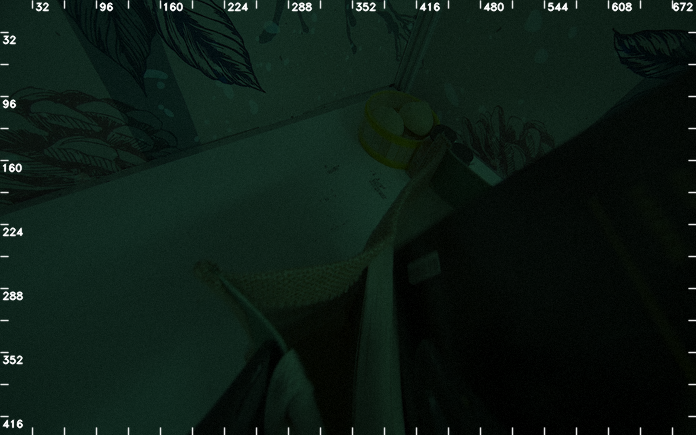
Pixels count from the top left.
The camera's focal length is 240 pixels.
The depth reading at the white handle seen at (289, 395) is 75 mm.
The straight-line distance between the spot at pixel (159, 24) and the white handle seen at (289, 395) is 445 mm.
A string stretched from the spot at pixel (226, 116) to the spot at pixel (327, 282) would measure 461 mm.
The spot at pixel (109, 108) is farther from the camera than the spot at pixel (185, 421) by 107 mm.
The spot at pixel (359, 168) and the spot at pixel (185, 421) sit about 412 mm from each other.
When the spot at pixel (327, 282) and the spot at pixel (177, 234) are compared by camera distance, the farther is the spot at pixel (177, 234).
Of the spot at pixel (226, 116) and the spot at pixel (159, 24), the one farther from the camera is the spot at pixel (226, 116).
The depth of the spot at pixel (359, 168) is 486 mm.
